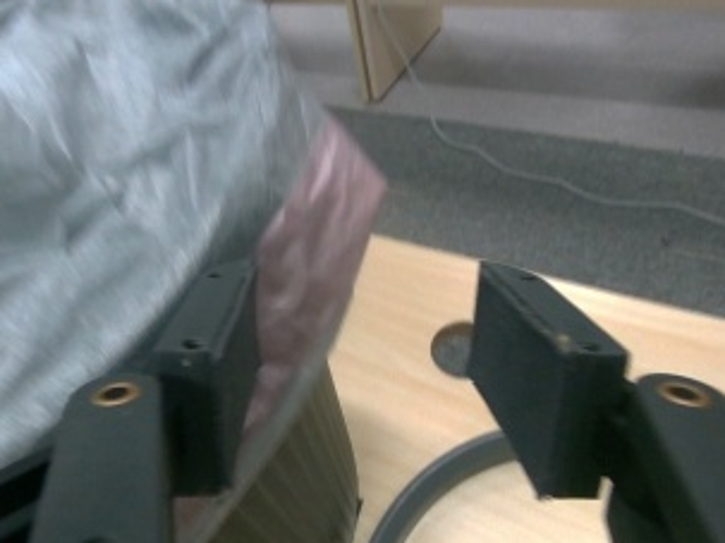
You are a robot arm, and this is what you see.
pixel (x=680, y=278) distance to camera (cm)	115.5
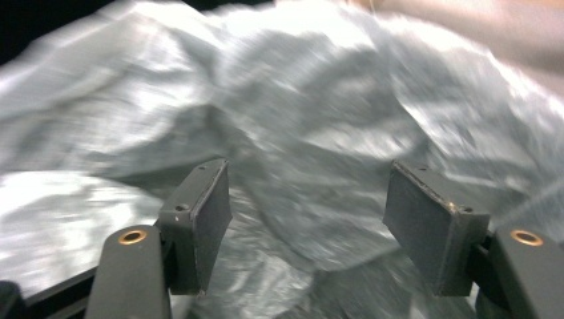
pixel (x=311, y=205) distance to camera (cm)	15.6
